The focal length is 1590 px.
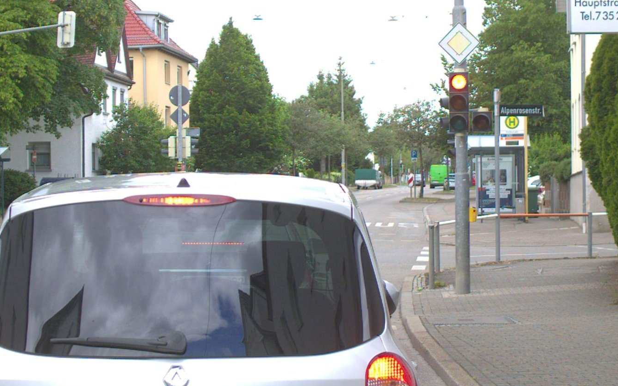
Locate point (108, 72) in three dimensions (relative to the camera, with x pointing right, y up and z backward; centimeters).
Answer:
(-868, 521, -6872)

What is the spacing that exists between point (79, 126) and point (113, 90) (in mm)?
3696

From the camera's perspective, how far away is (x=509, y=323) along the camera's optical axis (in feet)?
54.2

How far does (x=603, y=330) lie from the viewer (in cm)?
1532

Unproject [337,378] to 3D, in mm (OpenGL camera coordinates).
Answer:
(86, -557, -4790)

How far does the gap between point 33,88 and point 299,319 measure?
58.9 meters

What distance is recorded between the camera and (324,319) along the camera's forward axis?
4.84 m

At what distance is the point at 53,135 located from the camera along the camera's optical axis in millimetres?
78716

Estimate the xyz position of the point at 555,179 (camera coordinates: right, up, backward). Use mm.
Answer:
(8977, 509, -58237)

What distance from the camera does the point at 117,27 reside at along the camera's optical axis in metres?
68.7

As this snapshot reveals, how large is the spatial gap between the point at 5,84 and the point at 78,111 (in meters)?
7.22

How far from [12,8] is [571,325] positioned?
49.5 m

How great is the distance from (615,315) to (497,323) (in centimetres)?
140

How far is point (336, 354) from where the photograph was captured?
4.78 m

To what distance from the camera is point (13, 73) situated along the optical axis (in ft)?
202

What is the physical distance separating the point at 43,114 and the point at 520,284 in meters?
46.7

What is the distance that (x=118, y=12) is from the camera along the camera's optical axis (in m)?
68.6

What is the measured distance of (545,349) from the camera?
543 inches
